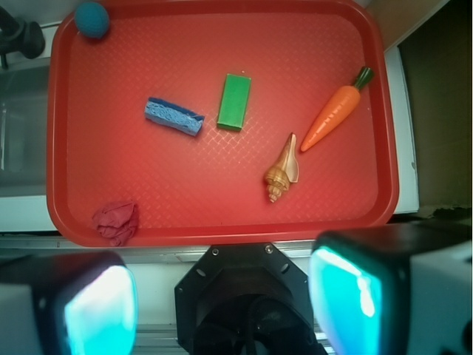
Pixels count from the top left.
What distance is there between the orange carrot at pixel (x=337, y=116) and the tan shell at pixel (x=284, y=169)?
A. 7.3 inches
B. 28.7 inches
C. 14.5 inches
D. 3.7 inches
D
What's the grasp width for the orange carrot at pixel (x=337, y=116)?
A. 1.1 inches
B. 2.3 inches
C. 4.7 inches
A
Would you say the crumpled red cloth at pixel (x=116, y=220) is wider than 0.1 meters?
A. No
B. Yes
A
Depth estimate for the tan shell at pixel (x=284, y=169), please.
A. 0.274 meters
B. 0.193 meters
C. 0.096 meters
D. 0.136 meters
A
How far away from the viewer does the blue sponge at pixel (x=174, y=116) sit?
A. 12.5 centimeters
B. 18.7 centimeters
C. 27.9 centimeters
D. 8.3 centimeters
C
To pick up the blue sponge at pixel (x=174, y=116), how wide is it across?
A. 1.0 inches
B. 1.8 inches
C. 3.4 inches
A
